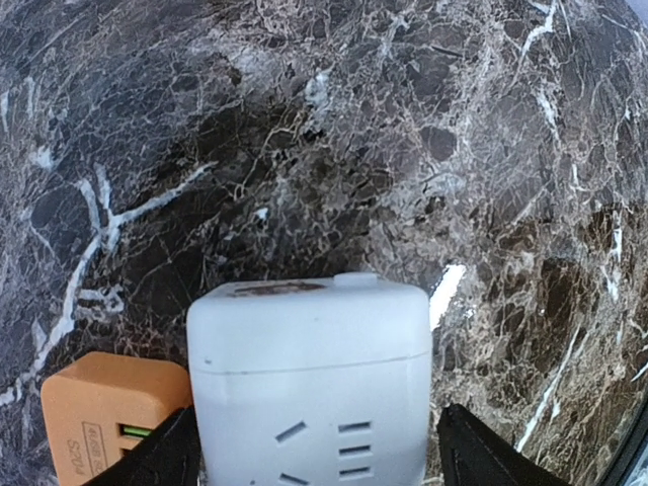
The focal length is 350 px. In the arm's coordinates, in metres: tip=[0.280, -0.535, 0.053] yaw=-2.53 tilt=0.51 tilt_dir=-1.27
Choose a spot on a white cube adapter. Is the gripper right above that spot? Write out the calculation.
White cube adapter: pixel (311, 370)
Where the gripper would land: (323, 428)
Error right in the picture ≈ -0.007 m
Error up in the picture ≈ 0.027 m
Picture right, in the arm's axes = (cos(yaw), sin(yaw)) = (cos(-2.53), sin(-2.53)) = (-0.819, -0.574)
Picture up, in the arm's axes = (-sin(yaw), cos(yaw)) = (0.574, -0.819)
Move = error right * picture right + error up * picture up = -0.007 * (-0.819, -0.574) + 0.027 * (0.574, -0.819) = (0.021, -0.018) m
Goal = tip + move = (0.280, -0.535) + (0.021, -0.018) = (0.301, -0.553) m
Distance to move = sqrt(0.021^2 + (-0.018)^2) = 0.028 m
Lined up (within 0.02 m)? 0.028 >= 0.02, so no
